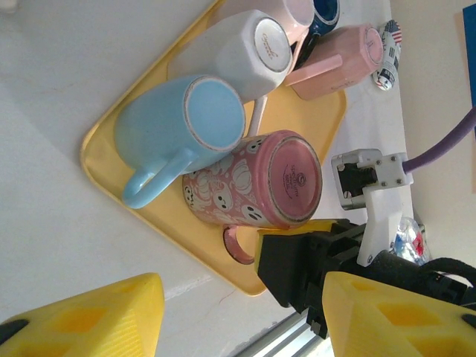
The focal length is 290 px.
Ranking the objects by how close they appear to the image's bottom edge, closest first, does the white mug located at column 245, row 44 rank above the pink mug located at column 253, row 186?
[a] no
[b] yes
Answer:
[a] no
To get the pink mug located at column 253, row 186 sliding toward the light blue mug located at column 178, row 126, which side of it do I hit, left or right, camera view?
[a] right
[b] left
Answer:
[a] right
If this photo were turned upside down, which would then appear lower in it: the light blue mug located at column 178, row 126 or the white mug located at column 245, row 44?
[a] the light blue mug
[b] the white mug
Answer:
[b] the white mug
If paper is unrolled rightward across the image from beyond both, which of the pink mug located at column 253, row 186 or the light blue mug located at column 178, row 126 vanishes under it first?
[a] the pink mug
[b] the light blue mug
Answer:
[b] the light blue mug
A hand reaching in from which edge of the photo is more likely to knock the yellow tray located at column 320, row 126, left or right?
[a] left
[b] right
Answer:
[b] right
